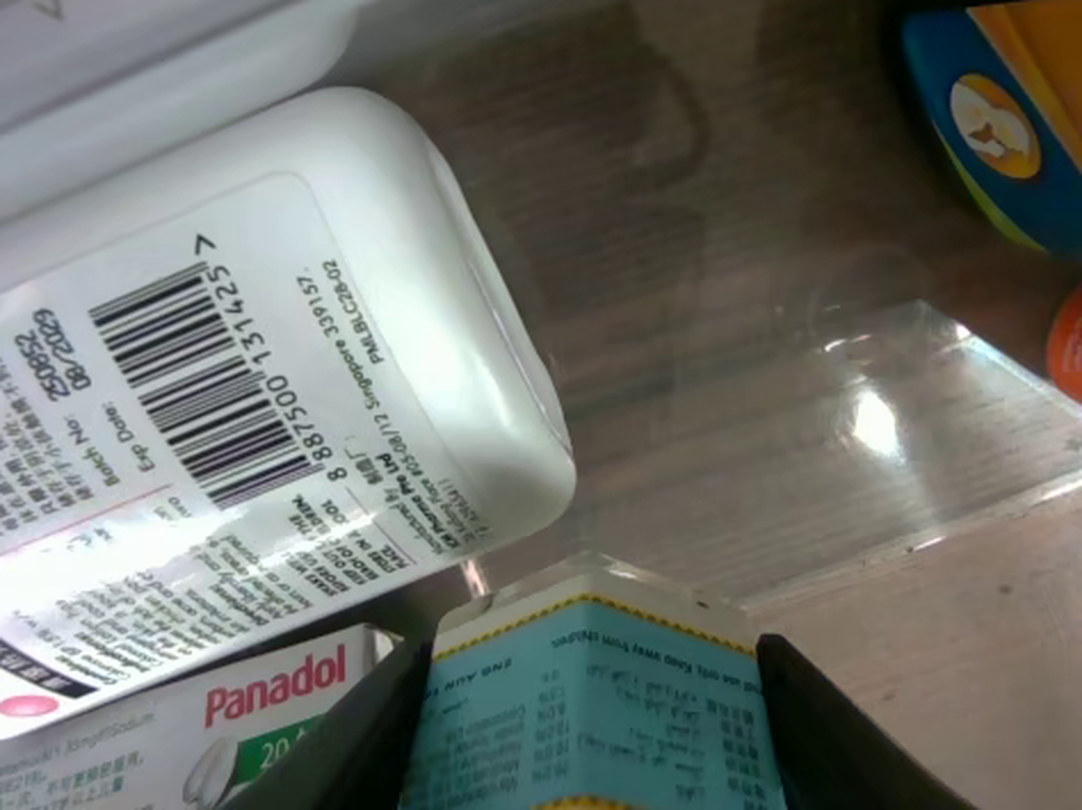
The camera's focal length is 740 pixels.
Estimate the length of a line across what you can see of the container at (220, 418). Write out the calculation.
Physical size ≈ 5.8 cm
Edge pixels: (69, 201), (249, 645)
Size in pixels = √((249 − 69)² + (645 − 201)²) = 479 px
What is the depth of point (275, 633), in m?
0.098
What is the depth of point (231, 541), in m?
0.087
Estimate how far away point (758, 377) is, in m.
0.124
